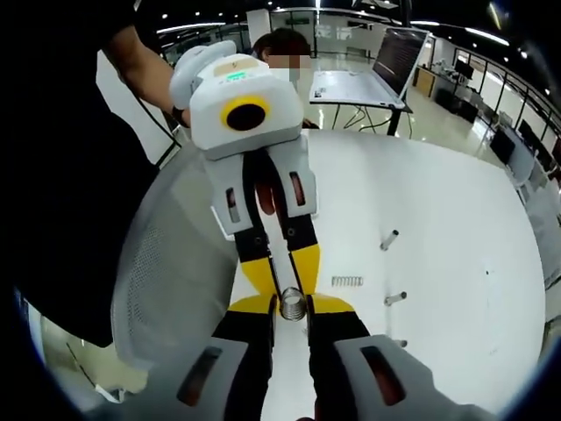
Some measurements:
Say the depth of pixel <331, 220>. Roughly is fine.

About 36 cm.

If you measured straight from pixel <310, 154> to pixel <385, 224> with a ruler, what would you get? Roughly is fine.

About 27 cm.

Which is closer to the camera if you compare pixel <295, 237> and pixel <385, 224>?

Pixel <295, 237>.

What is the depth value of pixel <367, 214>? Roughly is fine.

About 36 cm.

